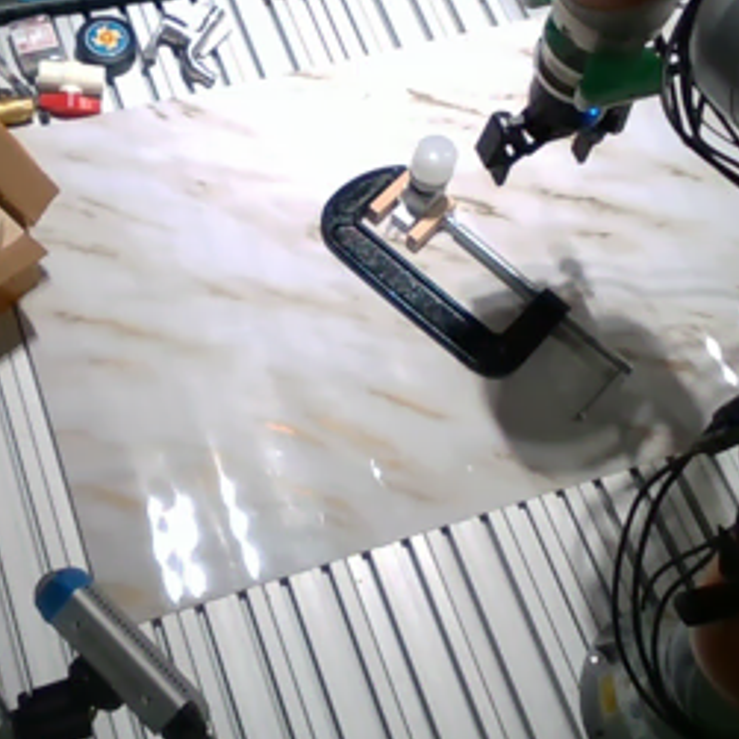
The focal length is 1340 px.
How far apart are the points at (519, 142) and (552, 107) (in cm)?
7.3
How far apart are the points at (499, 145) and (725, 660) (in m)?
0.516
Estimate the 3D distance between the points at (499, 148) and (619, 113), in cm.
12.5
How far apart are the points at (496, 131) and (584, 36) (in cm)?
16.5
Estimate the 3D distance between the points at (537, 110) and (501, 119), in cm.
3.3
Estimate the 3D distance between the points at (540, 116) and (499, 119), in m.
0.038
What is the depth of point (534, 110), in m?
1.228
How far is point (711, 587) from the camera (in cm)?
97.2
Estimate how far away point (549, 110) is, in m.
1.209
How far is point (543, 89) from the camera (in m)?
1.201
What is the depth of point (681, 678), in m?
1.004
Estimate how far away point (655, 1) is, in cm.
103.2
